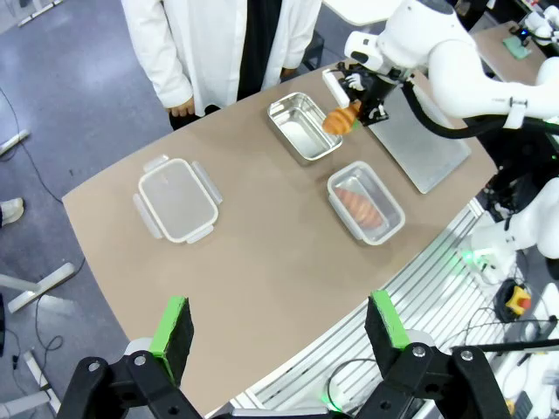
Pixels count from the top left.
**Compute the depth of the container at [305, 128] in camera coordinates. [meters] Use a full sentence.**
From the lens, the container at [305, 128] is about 0.815 meters away.

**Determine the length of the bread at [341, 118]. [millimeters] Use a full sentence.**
Based on the photo, the length of the bread at [341, 118] is estimated at 87 millimeters.

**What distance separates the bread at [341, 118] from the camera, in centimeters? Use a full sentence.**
Along the camera's viewing axis, the bread at [341, 118] is 64.3 centimeters out.

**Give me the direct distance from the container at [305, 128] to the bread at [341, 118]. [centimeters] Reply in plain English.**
Straight-line distance, the container at [305, 128] to the bread at [341, 118]: 18.5 centimeters.

